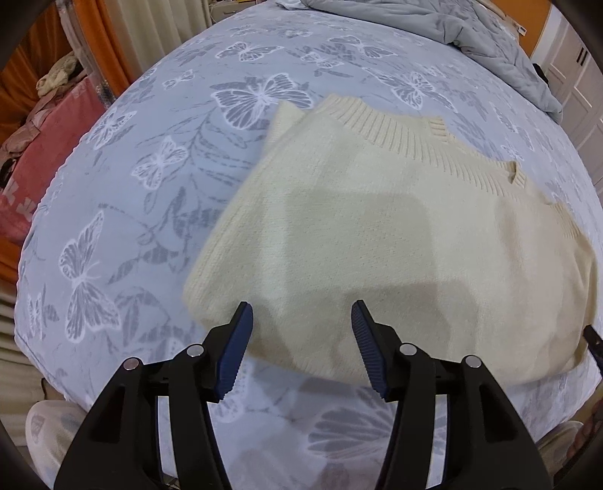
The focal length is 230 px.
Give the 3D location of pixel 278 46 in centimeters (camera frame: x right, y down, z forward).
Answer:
(-4.4, -39.4, 33.2)

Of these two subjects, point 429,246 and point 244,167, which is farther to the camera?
point 244,167

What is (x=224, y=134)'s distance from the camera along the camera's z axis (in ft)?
0.717

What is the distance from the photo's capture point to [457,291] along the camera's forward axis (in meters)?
0.139

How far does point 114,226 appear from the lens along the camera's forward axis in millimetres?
176

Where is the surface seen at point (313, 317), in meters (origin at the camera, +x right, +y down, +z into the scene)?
(0.007, 0.043, 0.134)

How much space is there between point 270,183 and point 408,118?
19.6cm

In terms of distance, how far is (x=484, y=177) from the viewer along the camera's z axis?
0.610 feet

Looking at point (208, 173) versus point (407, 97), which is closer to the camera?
point (208, 173)

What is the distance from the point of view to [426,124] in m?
0.218

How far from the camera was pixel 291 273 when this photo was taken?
0.450 feet

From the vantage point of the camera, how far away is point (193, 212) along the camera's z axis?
0.183m

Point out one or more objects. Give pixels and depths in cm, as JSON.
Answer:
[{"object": "blue-grey butterfly-print cover", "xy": [169, 169], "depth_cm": 20.1}, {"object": "cream knitted sweater", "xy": [377, 225], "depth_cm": 15.1}]

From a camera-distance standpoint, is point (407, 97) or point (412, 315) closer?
point (412, 315)

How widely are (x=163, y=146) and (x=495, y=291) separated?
0.358 m

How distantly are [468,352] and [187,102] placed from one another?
0.411 m

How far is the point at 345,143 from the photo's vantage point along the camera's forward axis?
170 mm

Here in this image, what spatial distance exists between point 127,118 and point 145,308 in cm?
29.7
